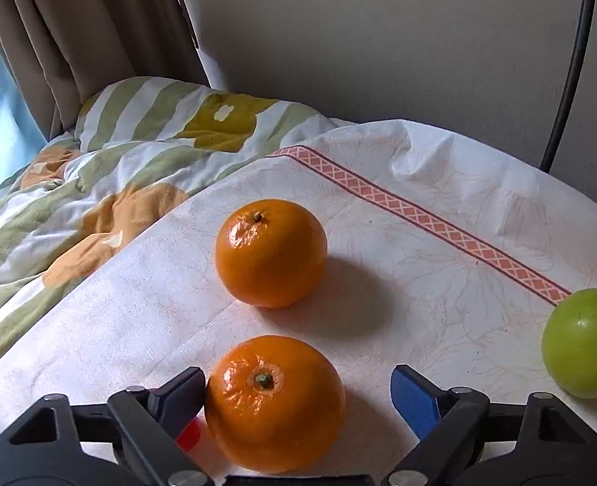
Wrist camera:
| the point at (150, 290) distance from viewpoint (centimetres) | 23 |
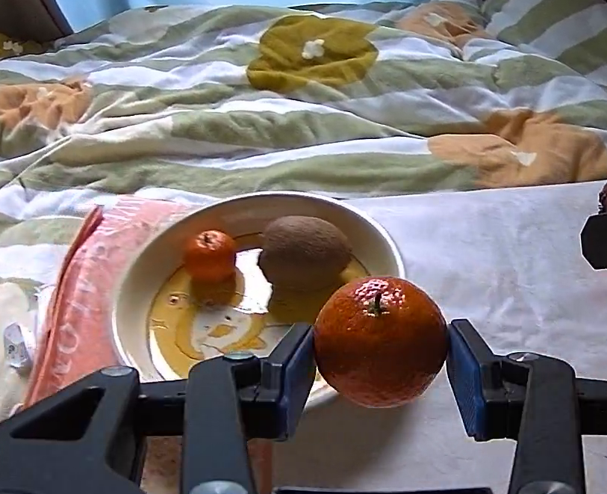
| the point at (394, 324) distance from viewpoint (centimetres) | 13 |
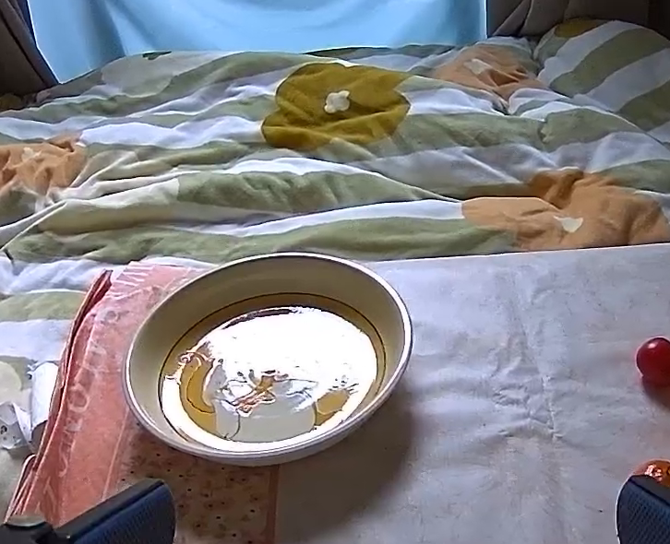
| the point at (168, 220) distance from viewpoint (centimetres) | 101 |
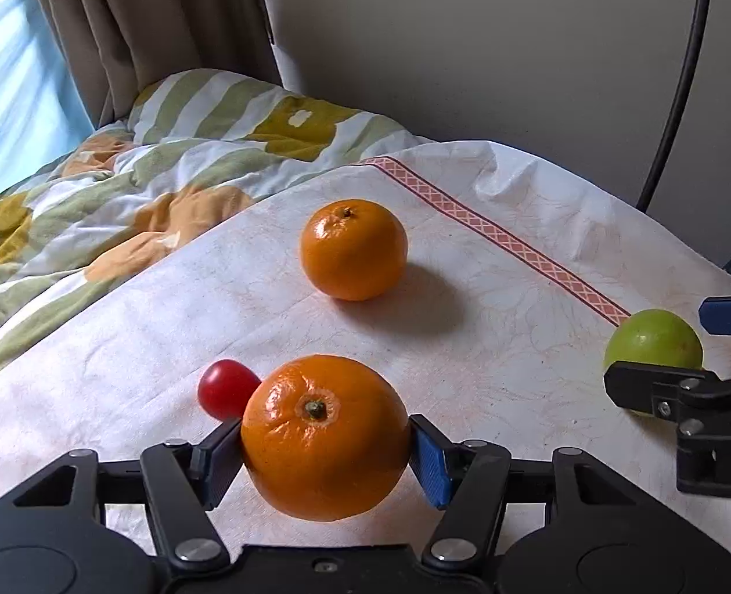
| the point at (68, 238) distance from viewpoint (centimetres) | 61 |
